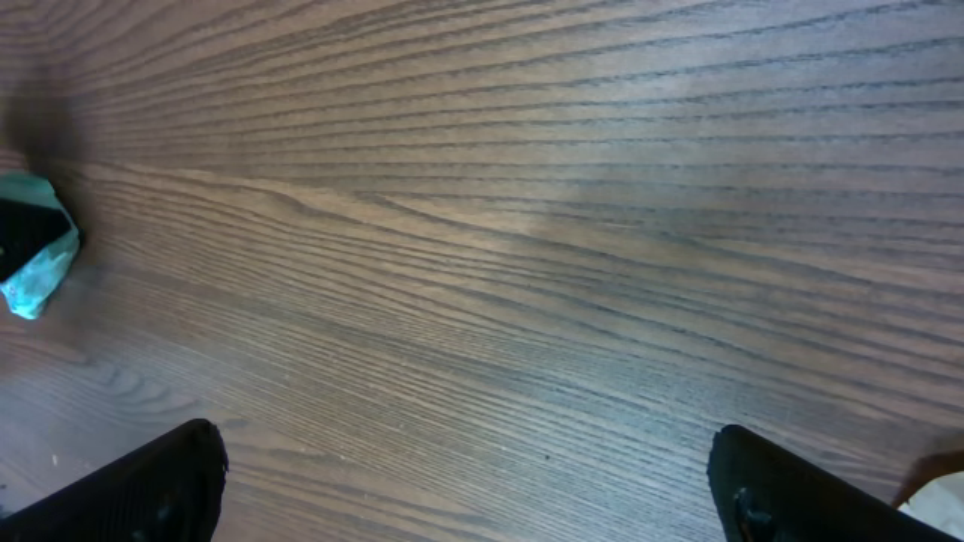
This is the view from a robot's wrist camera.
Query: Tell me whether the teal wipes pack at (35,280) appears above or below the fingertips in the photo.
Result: The teal wipes pack at (35,280) appears above the fingertips in the photo.
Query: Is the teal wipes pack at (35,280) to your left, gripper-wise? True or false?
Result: True.
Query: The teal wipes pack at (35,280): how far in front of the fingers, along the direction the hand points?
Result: About 251 millimetres, forward only.
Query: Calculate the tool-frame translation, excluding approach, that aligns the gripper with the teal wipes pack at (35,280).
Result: Move 332 millimetres to the left and 87 millimetres down.
